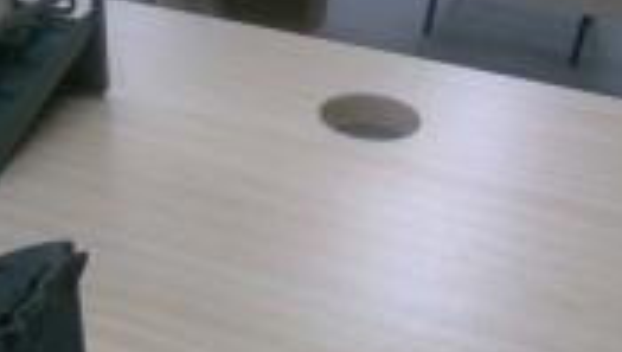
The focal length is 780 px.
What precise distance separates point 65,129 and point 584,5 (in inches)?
54.24

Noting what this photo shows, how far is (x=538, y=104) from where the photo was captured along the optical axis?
1.375 ft

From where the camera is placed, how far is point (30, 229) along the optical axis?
0.953 ft

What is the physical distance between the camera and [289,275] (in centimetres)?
27.8

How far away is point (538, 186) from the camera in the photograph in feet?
1.126

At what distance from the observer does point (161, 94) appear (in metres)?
0.396

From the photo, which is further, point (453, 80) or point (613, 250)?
point (453, 80)

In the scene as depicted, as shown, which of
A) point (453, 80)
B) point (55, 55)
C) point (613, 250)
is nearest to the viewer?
point (613, 250)

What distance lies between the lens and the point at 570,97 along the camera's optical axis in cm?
42.8

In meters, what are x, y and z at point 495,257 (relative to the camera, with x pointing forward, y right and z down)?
(0.295, 0.071, 0.032)

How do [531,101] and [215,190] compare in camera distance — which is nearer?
[215,190]

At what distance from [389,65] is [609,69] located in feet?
6.249

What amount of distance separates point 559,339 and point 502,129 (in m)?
0.152

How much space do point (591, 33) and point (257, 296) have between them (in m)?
2.332

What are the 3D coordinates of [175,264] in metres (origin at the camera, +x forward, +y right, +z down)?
(0.279, -0.049, 0.032)

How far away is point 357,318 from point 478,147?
0.143 m

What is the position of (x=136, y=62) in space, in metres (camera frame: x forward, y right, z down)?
(0.424, -0.094, -0.061)

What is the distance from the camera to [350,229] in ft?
1.002

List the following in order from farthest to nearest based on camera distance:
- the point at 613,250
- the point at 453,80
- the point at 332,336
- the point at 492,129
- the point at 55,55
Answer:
the point at 453,80 → the point at 492,129 → the point at 55,55 → the point at 613,250 → the point at 332,336

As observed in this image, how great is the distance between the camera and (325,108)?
1.310 feet

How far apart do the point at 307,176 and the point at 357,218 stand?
3.6cm

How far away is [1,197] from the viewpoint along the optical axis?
1.006ft

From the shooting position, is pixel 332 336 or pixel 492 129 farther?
pixel 492 129
